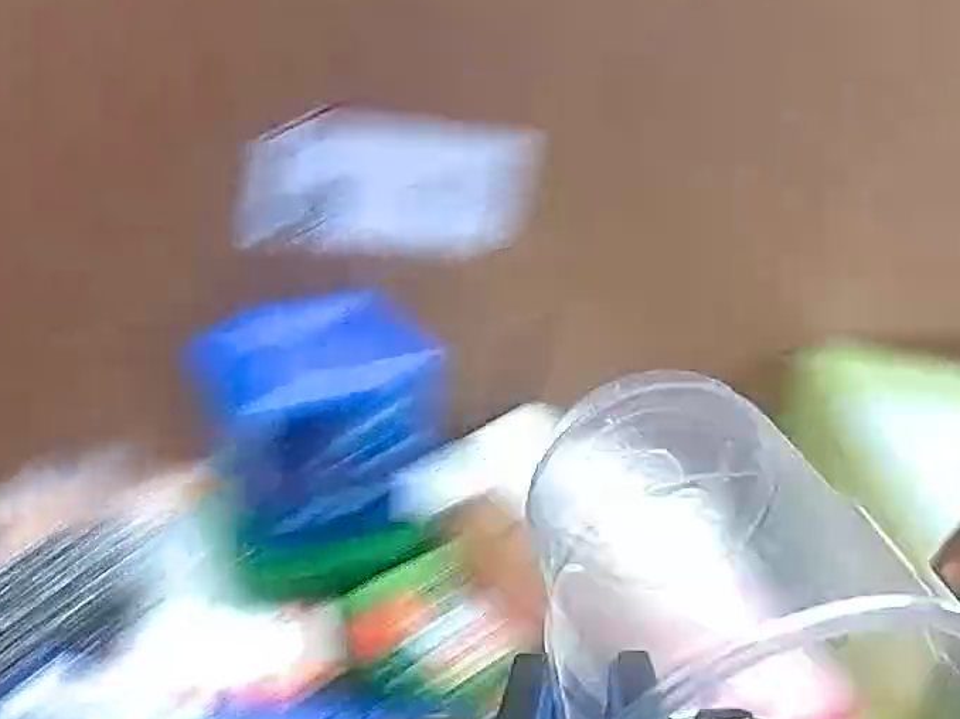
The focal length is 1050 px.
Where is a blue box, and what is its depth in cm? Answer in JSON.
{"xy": [319, 392], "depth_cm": 28.4}
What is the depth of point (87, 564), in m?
0.262
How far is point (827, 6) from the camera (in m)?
0.340
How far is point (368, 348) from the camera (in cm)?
30.4
